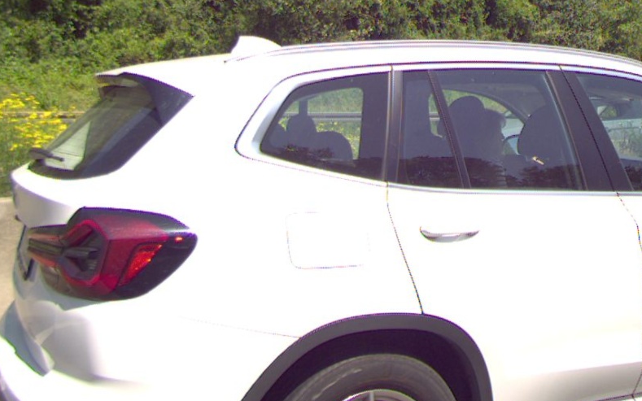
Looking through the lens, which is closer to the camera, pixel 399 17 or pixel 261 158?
pixel 261 158

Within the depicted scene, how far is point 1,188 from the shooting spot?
85.4 inches

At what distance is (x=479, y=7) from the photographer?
39714mm

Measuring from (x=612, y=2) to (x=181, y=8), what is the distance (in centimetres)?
2258

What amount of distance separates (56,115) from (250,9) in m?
30.3

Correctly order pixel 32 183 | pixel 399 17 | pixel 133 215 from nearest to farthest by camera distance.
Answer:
pixel 32 183 → pixel 133 215 → pixel 399 17

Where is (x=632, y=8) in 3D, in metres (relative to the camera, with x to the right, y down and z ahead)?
(16.69, -9.79, 40.45)

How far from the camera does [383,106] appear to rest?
3.71 metres

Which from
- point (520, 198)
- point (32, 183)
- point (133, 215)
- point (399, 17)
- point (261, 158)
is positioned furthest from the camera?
point (399, 17)

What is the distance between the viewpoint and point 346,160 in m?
2.53

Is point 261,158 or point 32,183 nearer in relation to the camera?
point 32,183

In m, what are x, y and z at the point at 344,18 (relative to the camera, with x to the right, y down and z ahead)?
(1.13, -8.26, 37.48)

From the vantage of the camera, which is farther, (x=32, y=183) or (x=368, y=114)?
(x=368, y=114)

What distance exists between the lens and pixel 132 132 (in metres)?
2.32

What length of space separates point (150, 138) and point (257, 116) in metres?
1.11

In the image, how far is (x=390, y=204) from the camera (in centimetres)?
261

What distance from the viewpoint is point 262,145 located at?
350 centimetres

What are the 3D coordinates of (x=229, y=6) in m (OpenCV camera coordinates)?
(-3.84, -7.97, 34.43)

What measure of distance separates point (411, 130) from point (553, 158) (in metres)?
1.44

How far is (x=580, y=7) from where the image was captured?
39.3m

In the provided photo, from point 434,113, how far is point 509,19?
1475 inches

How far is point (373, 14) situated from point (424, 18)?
2.49 metres

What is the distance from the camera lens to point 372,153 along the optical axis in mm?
2549
